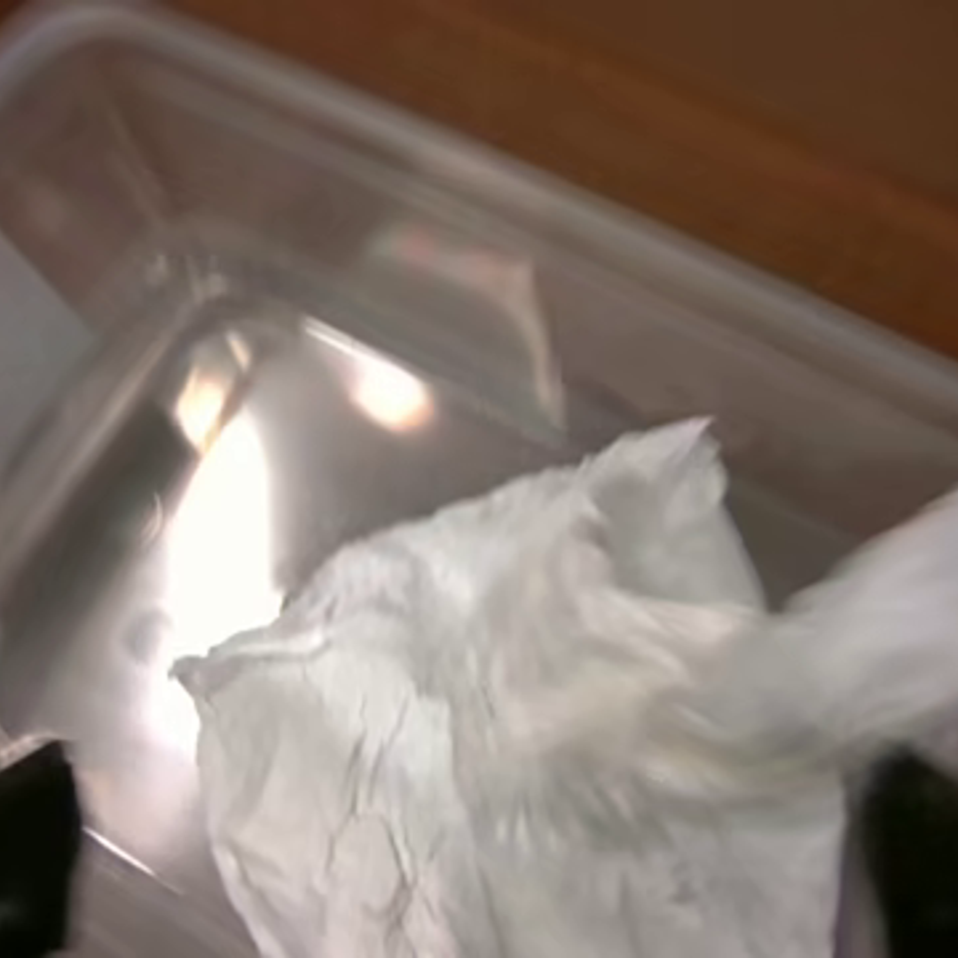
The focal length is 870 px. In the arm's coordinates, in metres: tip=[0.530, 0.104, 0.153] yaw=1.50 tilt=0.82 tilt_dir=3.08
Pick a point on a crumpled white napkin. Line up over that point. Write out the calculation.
Crumpled white napkin: pixel (530, 695)
Spot straight below the gripper: (478, 798)
Offset right in the image ≈ 0.014 m
Offset up in the image ≈ 0.025 m
Image right, in the arm's axes = (cos(yaw), sin(yaw)) = (cos(1.50), sin(1.50)) = (0.071, 0.997)
Image up, in the arm's axes = (-sin(yaw), cos(yaw)) = (-0.997, 0.071)
Move = offset right × image right + offset up × image up = 0.014 × (0.071, 0.997) + 0.025 × (-0.997, 0.071) = (-0.024, 0.016) m
New position = tip + move = (0.530, 0.104) + (-0.024, 0.016) = (0.506, 0.120) m
Distance to move = √((-0.024)² + 0.016²) = 0.029 m
Lined up before the move (within 0.02 m)? 0.029 ≥ 0.02, so no
